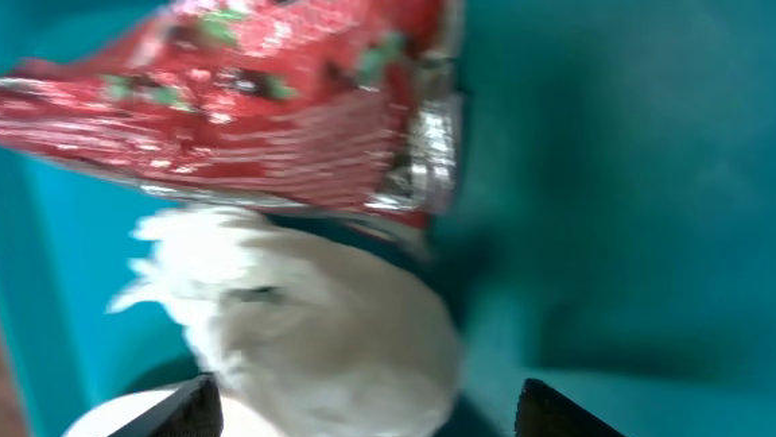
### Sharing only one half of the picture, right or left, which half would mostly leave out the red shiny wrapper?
Right.

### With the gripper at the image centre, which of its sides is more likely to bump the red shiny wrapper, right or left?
Left.

